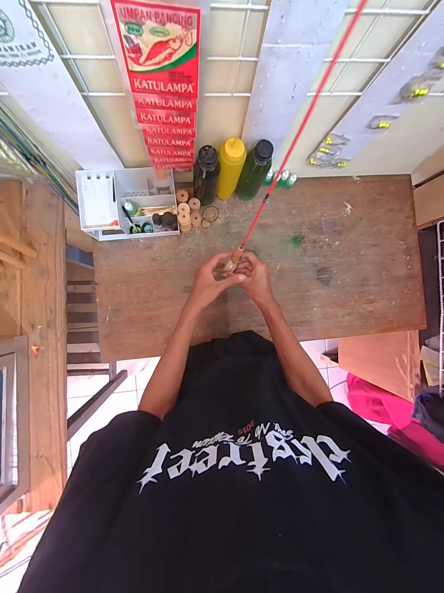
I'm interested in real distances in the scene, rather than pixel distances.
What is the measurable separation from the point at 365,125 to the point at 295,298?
0.423 m

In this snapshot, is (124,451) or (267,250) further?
(267,250)

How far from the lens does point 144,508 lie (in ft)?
0.697

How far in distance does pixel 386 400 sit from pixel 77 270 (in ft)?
6.046

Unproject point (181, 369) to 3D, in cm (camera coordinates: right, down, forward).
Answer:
(-8.2, 14.7, 45.3)

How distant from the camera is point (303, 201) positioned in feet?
2.314

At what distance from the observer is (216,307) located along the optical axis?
661 mm

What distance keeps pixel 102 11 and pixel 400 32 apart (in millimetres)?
395

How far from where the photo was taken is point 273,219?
0.685 m

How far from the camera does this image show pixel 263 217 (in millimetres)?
683

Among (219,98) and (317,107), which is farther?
(317,107)

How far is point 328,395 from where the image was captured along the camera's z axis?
43.2 cm

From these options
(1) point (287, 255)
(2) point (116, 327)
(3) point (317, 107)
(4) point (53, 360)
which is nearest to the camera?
(3) point (317, 107)

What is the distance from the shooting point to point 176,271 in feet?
2.165

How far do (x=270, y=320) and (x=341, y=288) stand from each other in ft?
1.119

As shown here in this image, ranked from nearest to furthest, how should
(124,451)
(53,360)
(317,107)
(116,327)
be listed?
(124,451) → (317,107) → (53,360) → (116,327)

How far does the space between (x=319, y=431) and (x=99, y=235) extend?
666mm

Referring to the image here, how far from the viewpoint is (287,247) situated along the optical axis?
27.32 inches

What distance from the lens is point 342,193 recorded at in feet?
2.365

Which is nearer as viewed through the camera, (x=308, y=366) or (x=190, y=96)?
(x=190, y=96)

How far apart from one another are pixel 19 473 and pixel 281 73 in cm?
92.3

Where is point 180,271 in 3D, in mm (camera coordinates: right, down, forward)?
(-122, -71, 661)

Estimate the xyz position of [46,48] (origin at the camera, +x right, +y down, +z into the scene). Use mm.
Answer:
(-214, -301, 277)
